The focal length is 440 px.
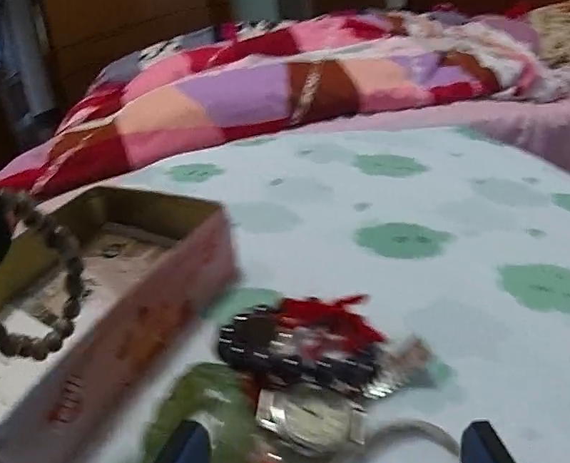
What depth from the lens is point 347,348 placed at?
0.635 feet

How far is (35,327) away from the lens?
259 mm

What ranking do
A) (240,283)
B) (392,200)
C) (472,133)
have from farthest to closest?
(472,133) → (392,200) → (240,283)

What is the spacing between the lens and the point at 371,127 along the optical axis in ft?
3.227

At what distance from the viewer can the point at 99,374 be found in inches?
7.51

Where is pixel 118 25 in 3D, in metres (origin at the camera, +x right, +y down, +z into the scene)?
(-1.239, -1.570, 2.833)

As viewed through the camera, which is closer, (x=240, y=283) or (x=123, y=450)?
(x=123, y=450)

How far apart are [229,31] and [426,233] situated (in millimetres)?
2068

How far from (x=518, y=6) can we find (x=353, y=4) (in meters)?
1.847

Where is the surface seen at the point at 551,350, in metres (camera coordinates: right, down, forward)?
(0.135, 0.056, 0.187)

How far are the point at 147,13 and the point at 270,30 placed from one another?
1.375 meters

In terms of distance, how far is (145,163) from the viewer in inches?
35.55

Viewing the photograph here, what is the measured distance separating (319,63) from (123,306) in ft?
3.233

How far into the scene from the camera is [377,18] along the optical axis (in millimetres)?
1465

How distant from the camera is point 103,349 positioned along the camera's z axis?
193mm

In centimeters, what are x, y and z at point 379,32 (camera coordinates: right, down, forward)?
(29.8, -68.9, 135.8)

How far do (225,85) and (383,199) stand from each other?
2.427ft

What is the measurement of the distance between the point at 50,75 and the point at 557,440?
5085 mm

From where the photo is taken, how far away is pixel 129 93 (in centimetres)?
113.8

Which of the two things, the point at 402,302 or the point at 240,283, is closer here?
the point at 402,302

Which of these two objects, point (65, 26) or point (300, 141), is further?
point (65, 26)

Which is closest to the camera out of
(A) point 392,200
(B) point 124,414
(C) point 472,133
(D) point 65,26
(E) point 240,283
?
(B) point 124,414

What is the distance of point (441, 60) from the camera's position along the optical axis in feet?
3.841
